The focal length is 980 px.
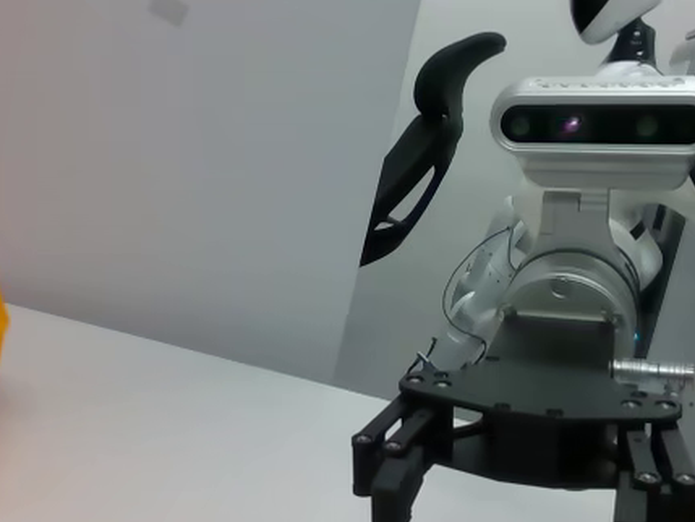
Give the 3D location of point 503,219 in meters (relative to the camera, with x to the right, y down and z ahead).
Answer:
(0.351, -0.093, 2.228)

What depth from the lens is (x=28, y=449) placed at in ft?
1.752

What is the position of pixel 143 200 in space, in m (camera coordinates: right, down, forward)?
(-0.175, -0.052, 0.845)

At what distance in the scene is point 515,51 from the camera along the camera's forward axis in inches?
100.14

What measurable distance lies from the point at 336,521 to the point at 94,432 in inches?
6.04

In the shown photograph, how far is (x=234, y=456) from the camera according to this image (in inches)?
23.11

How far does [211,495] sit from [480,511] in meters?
0.167

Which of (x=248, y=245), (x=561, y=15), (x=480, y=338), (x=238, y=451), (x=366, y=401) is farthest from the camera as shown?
(x=561, y=15)

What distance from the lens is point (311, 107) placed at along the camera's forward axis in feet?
2.778

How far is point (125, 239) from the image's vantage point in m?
0.848

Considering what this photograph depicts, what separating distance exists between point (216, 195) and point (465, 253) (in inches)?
72.41

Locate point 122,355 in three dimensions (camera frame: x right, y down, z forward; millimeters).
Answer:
(-166, 70, 731)

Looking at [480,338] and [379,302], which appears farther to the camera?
[379,302]

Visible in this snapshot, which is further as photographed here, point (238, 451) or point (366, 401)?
point (366, 401)

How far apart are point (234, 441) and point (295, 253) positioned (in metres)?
0.282

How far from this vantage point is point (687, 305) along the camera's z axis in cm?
198.4

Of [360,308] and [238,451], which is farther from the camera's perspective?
[360,308]

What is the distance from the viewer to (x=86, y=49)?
0.819 m

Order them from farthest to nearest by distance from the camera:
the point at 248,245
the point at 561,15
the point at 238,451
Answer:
1. the point at 561,15
2. the point at 248,245
3. the point at 238,451

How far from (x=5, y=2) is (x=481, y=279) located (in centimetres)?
131.7

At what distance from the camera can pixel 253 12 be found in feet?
2.717

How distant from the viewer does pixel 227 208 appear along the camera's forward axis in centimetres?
85.3

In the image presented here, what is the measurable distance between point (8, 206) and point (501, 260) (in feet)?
4.129
